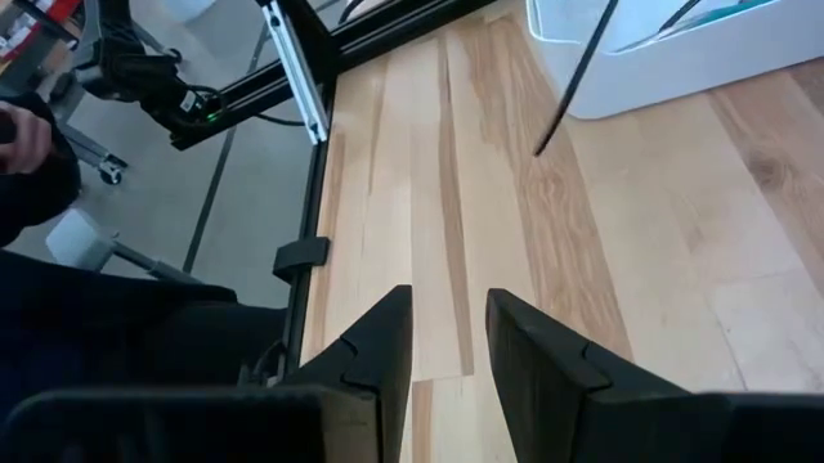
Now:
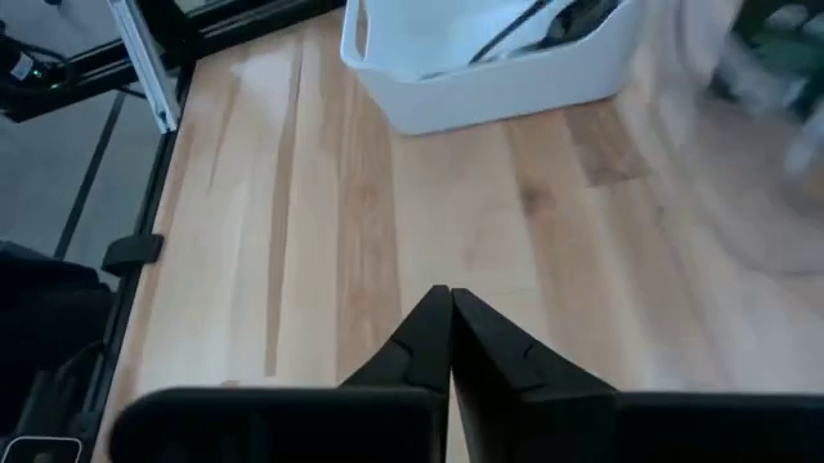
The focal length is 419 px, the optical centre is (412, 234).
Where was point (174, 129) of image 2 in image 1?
[324, 139]
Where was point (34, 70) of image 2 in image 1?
[196, 102]
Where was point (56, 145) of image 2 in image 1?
[177, 182]
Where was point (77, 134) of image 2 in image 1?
[194, 170]
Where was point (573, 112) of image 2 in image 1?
[801, 72]
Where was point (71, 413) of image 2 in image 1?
hidden
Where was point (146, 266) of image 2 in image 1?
[315, 269]
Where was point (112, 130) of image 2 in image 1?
[223, 165]
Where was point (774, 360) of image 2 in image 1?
out of view
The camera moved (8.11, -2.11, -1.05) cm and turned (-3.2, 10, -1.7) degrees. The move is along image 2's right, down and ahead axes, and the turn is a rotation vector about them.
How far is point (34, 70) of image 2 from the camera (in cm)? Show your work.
Same point in image 1: (196, 102)
Lens distortion: small
With the camera's turn undone = (196, 102) rotated by (3.2, -10, 1.7) degrees = (92, 50)
Disparity in x = 92 - 34 = 58 px
Pixels from centre = 92 - 412 = -320 px
Depth = (focal length * move right - pixels from centre * move ahead) / disparity = (419 * 8.11 - (-320) * (-1.05)) / 58 = (3398.09 - 336) / 58 = 3062.09 / 58 = 52.8 cm
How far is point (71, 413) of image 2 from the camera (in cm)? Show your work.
Same point in image 1: hidden, so can't triangulate
Estimated depth ≈ 29.0 cm
